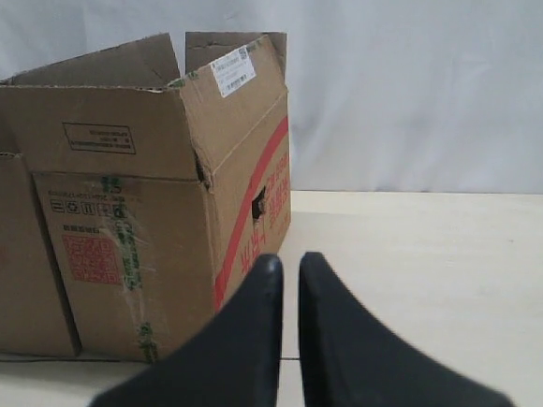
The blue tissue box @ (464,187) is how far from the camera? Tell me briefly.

I can't tell, because I don't see any blue tissue box.

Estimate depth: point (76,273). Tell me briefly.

0.370 m from the camera.

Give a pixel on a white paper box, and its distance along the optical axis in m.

I'd need a view that shows the white paper box, and this one doesn't.

